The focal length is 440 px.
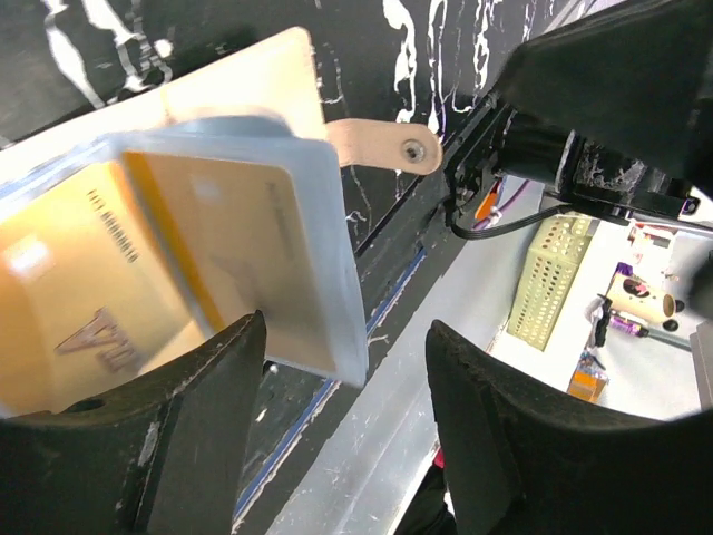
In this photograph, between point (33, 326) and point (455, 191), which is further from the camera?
point (455, 191)

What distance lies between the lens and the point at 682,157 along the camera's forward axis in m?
0.13

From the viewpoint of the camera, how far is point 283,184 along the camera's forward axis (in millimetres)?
104

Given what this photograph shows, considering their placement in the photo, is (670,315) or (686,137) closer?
(686,137)

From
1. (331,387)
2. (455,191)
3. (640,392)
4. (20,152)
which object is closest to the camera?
(20,152)

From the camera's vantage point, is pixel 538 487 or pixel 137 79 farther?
pixel 137 79

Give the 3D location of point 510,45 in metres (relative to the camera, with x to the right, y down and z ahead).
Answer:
(0.132, -0.184, 0.354)

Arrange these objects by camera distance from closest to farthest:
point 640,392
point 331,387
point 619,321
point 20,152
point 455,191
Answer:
point 20,152
point 331,387
point 455,191
point 640,392
point 619,321

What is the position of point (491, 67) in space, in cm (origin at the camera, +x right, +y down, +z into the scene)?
(11.1, -15.7, 33.5)

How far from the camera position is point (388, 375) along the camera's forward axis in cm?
38.1

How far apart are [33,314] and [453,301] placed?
1.366 feet

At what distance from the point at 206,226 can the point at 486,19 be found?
271mm

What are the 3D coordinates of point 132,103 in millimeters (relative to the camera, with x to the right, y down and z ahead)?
(-60, -46, 119)

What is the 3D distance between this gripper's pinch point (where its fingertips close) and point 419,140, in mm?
80

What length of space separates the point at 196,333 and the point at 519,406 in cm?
12.1

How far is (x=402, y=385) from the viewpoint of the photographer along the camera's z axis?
427 mm

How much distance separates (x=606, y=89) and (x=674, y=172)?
0.138ft

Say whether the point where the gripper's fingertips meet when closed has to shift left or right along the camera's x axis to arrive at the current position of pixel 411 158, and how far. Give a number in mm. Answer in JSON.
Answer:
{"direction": "right", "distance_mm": 28}

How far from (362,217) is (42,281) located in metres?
0.17

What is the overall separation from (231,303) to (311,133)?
77 mm

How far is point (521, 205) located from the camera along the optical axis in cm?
56.7

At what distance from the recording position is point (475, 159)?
1.173ft

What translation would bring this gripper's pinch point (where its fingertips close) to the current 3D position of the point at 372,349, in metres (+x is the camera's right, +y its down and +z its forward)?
(0.020, 0.040, 0.177)

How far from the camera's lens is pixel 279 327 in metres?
0.15

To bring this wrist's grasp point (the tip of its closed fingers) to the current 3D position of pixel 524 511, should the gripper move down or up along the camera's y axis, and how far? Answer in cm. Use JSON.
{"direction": "down", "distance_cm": 1.9}

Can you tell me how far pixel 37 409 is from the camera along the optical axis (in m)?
0.12

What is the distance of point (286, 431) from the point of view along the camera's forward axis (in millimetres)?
270
